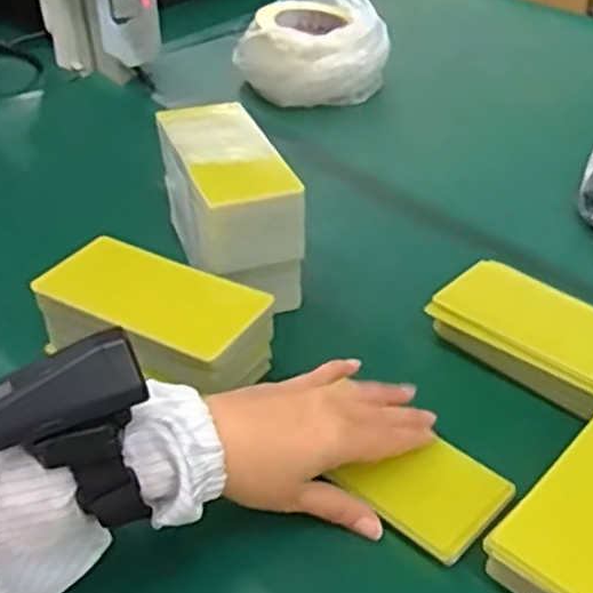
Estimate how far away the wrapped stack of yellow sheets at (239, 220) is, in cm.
59.7
